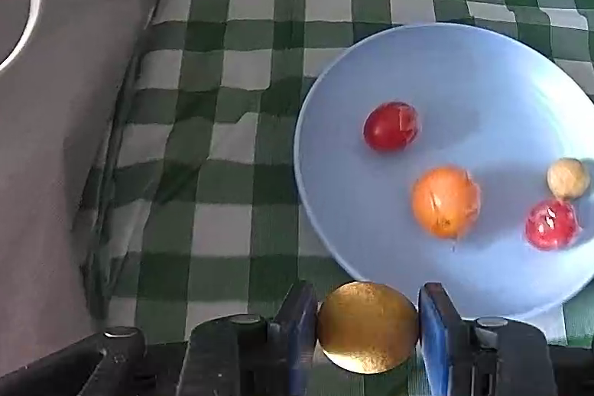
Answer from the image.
### Pushing it toward the image centre, which direction does the red fruit at pixel x=393, y=125 go: right or left?
left

### Say someone nudges the light blue plate at pixel x=499, y=111 straight away from the middle of the picture. Would it slide right or left?
right

### If one were laid flat on top of the other, which could end up completely hidden from above, the red fruit at pixel x=393, y=125 or the light blue plate at pixel x=499, y=111?
the red fruit

